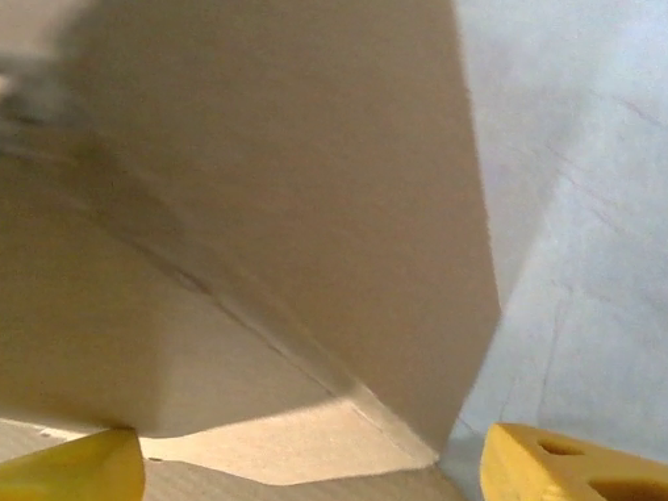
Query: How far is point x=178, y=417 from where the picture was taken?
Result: 3.5 in
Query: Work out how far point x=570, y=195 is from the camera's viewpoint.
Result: 6.8 in
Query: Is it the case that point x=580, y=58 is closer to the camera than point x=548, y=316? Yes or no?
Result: no
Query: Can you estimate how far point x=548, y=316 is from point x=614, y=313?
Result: 0.7 in
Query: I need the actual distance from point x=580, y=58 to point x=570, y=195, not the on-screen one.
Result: 2.2 in
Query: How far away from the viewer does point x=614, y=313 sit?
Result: 6.1 in
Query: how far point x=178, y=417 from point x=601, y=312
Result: 5.0 in
